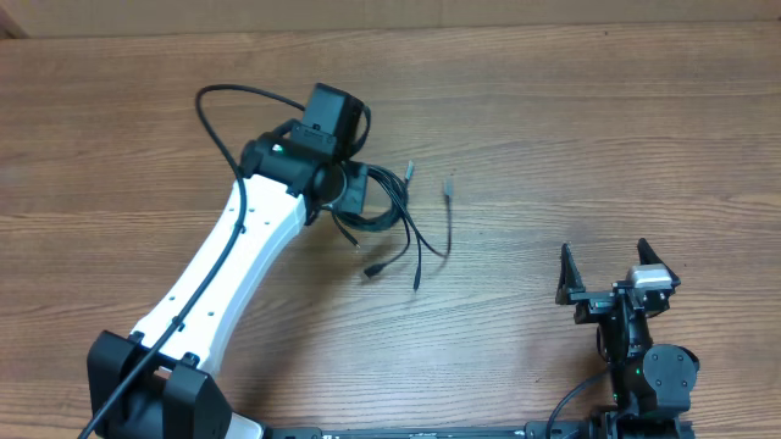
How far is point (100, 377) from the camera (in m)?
0.411
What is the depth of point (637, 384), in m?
0.610
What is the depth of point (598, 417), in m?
0.709
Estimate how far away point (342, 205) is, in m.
0.701
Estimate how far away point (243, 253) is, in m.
0.465
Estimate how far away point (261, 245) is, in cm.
47.5
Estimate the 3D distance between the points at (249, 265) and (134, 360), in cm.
12.0
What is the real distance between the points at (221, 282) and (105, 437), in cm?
15.8
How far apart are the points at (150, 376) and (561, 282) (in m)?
0.516
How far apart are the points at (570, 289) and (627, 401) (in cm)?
14.4
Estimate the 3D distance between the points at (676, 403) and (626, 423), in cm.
8.8
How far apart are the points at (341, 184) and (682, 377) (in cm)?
42.3
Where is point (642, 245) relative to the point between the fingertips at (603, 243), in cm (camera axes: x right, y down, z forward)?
4.7, 0.3, -1.2
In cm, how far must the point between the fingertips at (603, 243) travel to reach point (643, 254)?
5.4
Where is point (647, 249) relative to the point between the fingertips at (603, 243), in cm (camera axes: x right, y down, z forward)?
4.8, 0.7, -2.4
